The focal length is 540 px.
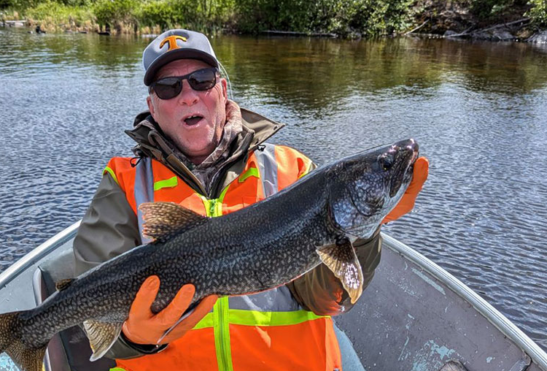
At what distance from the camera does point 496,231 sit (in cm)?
1143

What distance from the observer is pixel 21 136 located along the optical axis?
17.3m

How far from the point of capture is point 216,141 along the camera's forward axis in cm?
382

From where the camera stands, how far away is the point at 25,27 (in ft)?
174

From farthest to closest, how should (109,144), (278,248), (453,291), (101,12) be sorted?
1. (101,12)
2. (109,144)
3. (453,291)
4. (278,248)

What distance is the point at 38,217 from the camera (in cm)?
1145

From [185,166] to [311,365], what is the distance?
4.89 feet

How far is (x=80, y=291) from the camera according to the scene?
297 centimetres

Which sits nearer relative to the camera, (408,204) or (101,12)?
(408,204)

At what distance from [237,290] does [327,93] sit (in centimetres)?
2258

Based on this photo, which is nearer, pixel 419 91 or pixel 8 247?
pixel 8 247

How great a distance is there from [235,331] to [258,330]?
5.5 inches

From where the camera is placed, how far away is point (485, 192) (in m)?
13.4

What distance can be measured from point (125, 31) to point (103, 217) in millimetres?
49349

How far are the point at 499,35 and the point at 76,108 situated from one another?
39.6 m

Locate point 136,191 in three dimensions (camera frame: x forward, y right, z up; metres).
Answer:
(3.50, -0.90, -0.04)

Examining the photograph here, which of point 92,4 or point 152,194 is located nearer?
point 152,194

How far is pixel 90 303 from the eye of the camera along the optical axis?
298 centimetres

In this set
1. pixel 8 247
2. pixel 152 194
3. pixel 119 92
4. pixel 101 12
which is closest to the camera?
pixel 152 194

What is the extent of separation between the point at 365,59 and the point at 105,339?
114 ft

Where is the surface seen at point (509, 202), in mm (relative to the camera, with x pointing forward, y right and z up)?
(12829, 5299, -385)

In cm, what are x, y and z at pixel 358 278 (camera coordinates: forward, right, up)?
(289, 44, -48)

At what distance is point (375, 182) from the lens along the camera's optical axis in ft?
9.67
